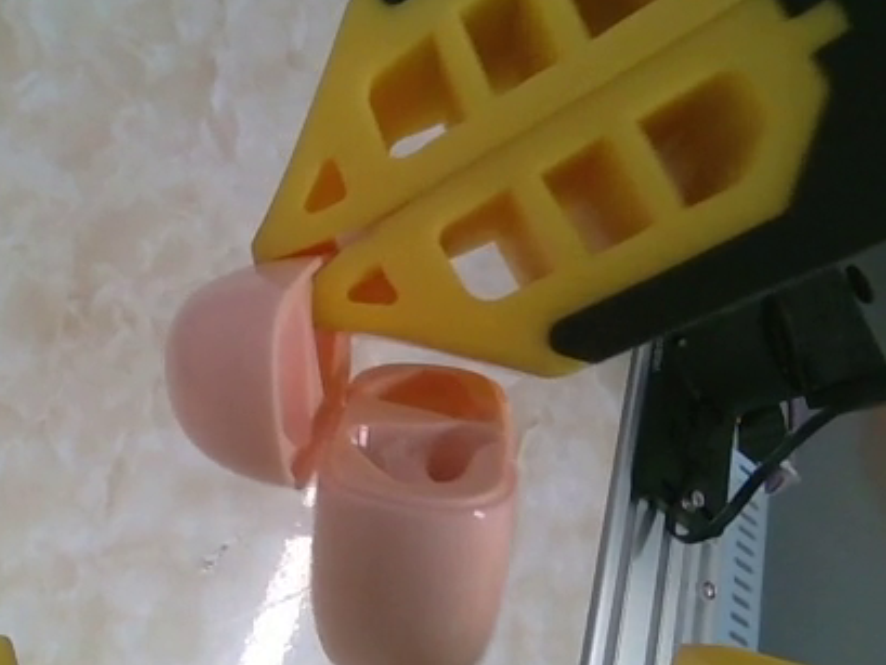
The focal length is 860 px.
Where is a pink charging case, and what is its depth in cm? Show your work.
Location: (408, 447)
Opposite edges: (251, 267), (489, 639)
Apparent size = sqrt((489 - 251)**2 + (639 - 267)**2) = 442 px
Actual size ~ 4.7 cm
Depth = focal length * actual size / apparent size = 860 * 4.7 / 442 = 9.1 cm
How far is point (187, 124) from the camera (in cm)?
37.0
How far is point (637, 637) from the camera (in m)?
0.43
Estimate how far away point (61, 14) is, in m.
0.35
